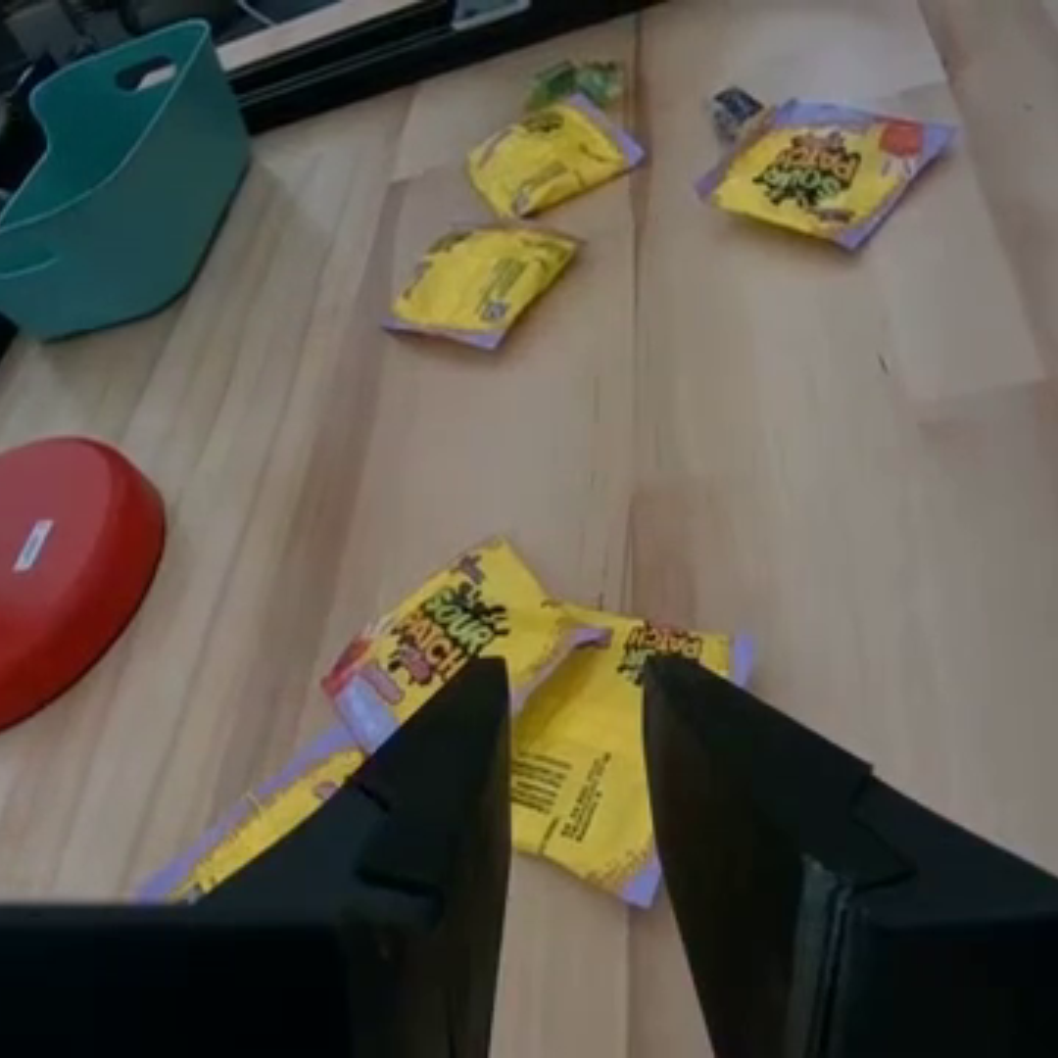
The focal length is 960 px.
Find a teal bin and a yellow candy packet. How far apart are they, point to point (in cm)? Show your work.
Teal bin: pixel (80, 263), depth ~ 50.1 cm
Yellow candy packet: pixel (565, 148), depth ~ 47.1 cm
Difference across the image ~ 25.8 cm
Depth difference = 50.1 - 47.1 = 3.0 cm
Distance = sqrt(difference across the image**2 + depth difference**2) = sqrt(25.8**2 + 3.0**2) = 26.0 cm
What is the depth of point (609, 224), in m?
0.432
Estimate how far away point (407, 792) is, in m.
0.072
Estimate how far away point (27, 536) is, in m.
0.395
